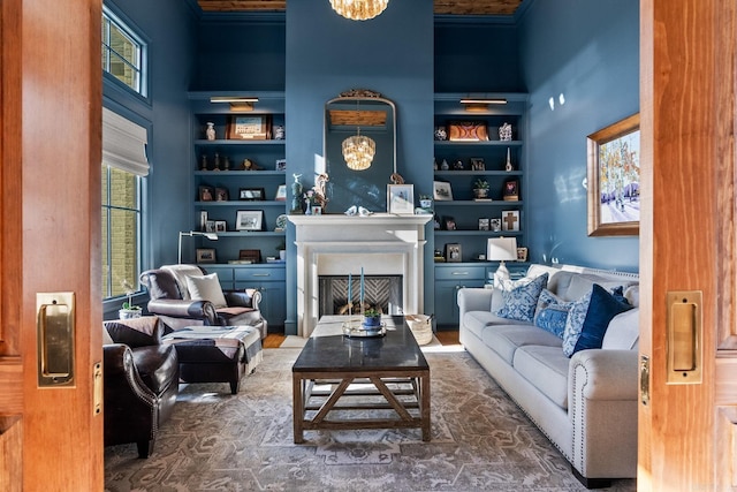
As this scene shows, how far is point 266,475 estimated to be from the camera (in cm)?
210

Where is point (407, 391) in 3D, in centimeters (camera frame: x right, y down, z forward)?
(26, 99, 281)

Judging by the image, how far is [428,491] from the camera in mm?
1944

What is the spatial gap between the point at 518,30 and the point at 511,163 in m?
1.91

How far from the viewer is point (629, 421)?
1946 millimetres

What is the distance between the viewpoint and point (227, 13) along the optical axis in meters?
5.77

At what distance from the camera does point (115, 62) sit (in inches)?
159

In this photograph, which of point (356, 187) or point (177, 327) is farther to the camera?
point (356, 187)

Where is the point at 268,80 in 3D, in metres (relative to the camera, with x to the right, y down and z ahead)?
(-1.43, -2.39, 5.96)

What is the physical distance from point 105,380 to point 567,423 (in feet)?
7.99

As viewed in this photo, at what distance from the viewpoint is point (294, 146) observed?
5.37 metres

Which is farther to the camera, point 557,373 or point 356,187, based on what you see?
point 356,187

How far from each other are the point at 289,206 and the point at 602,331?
389cm

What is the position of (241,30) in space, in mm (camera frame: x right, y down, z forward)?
(-1816, -3073, 5906)

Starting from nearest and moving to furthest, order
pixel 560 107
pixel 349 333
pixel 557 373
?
pixel 557 373
pixel 349 333
pixel 560 107

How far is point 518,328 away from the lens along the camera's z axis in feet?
11.0

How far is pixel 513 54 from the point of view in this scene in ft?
19.9

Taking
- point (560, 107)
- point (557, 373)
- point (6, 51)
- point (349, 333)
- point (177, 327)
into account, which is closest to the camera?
point (6, 51)

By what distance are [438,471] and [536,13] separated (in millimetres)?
5563

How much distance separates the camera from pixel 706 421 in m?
0.64

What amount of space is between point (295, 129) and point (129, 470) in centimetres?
419

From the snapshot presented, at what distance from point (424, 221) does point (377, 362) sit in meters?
3.05

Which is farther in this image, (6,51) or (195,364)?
(195,364)
